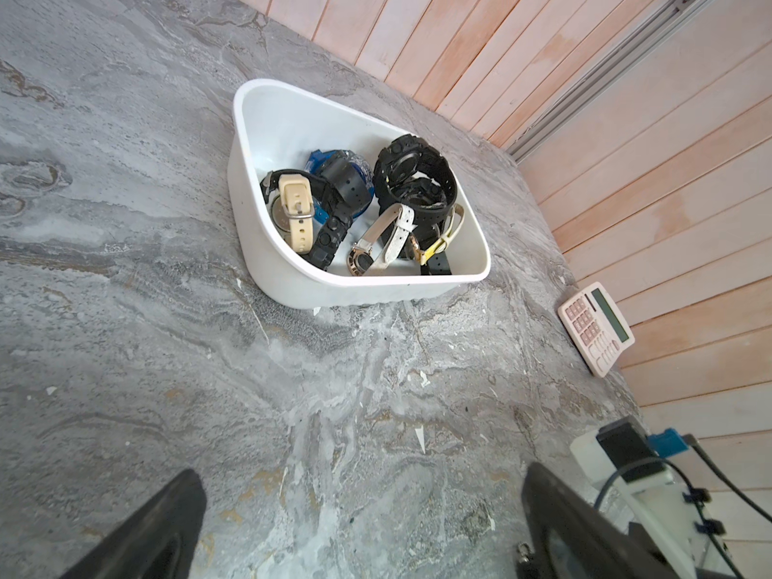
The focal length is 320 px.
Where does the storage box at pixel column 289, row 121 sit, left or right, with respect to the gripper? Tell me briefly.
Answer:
Left, I think.
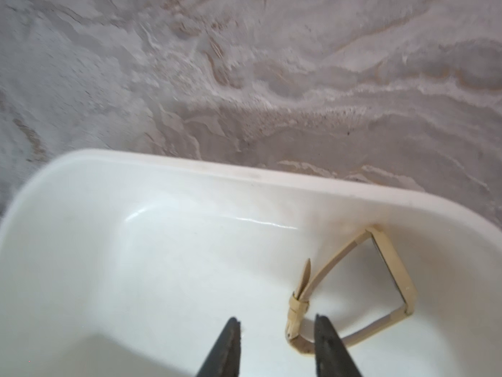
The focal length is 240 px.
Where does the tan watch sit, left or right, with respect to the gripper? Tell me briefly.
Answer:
Right, I think.
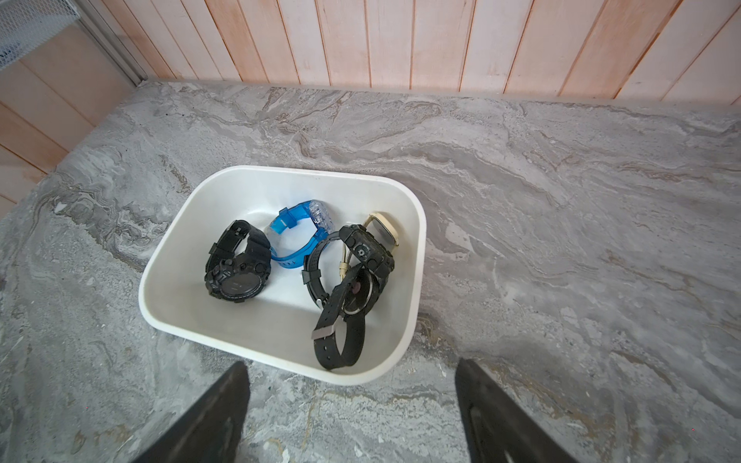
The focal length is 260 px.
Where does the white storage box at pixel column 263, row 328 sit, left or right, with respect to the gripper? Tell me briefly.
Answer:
Left, I think.
